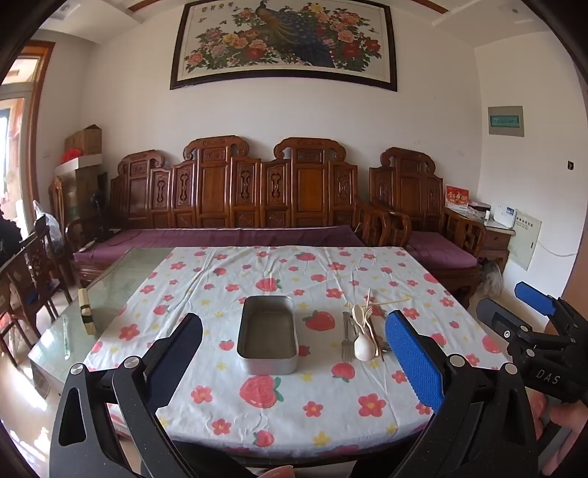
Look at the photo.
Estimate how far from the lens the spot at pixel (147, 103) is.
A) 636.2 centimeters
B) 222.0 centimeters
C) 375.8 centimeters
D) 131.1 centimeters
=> D) 131.1 centimeters
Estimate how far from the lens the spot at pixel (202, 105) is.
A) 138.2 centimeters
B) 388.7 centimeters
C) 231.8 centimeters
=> A) 138.2 centimeters
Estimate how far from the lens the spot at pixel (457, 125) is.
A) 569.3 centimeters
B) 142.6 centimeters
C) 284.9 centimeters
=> B) 142.6 centimeters
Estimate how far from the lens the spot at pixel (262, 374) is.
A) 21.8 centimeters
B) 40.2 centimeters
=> B) 40.2 centimeters
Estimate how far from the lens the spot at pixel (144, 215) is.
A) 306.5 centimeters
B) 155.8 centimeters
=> B) 155.8 centimeters
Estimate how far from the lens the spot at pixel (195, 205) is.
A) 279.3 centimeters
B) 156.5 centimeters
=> B) 156.5 centimeters
